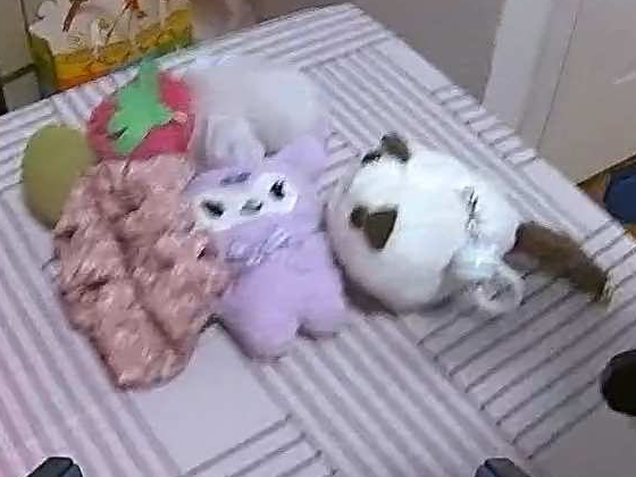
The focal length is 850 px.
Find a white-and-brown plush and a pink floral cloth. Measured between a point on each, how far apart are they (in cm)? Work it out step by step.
White-and-brown plush: pixel (426, 229), depth ≈ 34.4 cm
Pink floral cloth: pixel (136, 269), depth ≈ 34.6 cm
Difference in the image plane ≈ 12.0 cm
Depth difference = 34.6 − 34.4 = 0.2 cm
Total distance = √(difference in the image plane² + depth difference²) = √(12.0² + 0.2²) = 12.0 cm
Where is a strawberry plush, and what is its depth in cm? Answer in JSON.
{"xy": [142, 122], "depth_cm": 41.3}
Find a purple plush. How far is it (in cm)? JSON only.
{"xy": [273, 247], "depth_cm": 36.8}
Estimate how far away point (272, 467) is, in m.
0.34
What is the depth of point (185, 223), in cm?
35.2
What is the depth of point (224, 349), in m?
0.37
